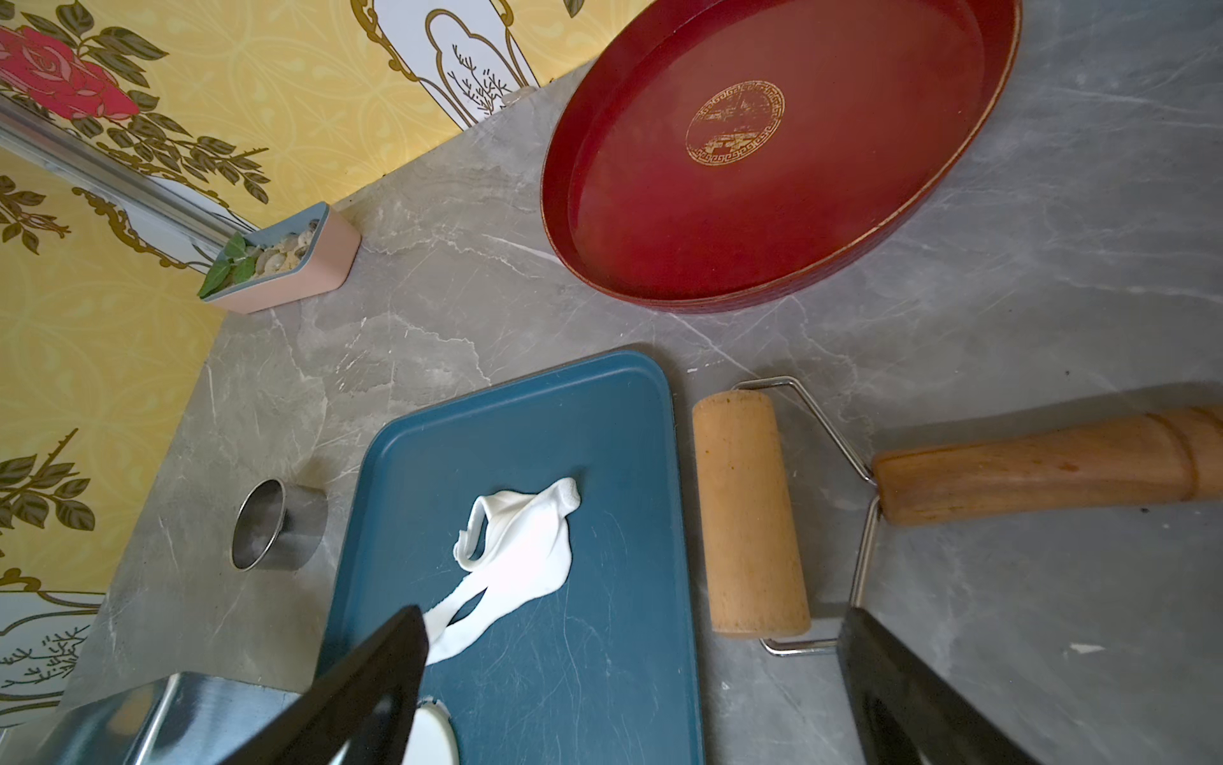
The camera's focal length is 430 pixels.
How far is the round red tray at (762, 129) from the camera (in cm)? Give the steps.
Actual span ≈ 28.3 cm
Edge pixels: (547, 155), (959, 155)
Span in pixels = 959 - 547 = 412 px
Depth = focal length * actual span / span in pixels = 430 * 28.3 / 412 = 29.5 cm
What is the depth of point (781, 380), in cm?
21.4
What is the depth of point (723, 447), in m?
0.192
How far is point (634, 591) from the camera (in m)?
0.222
